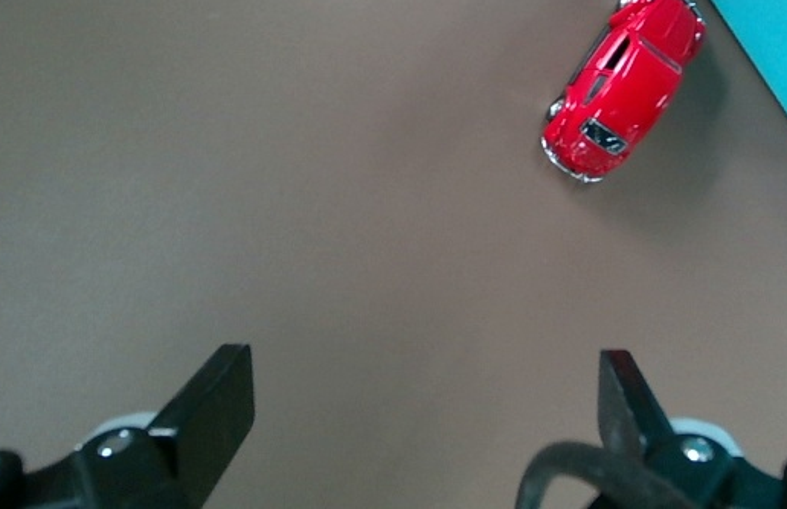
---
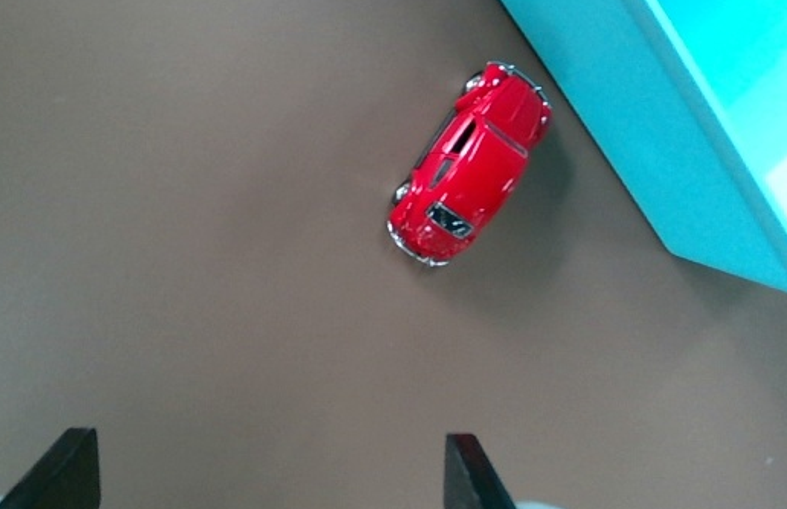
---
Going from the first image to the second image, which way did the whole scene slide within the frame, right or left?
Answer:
Left.
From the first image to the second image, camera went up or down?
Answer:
Up.
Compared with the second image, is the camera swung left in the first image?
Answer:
Yes.
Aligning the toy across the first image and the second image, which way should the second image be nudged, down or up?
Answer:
Up.
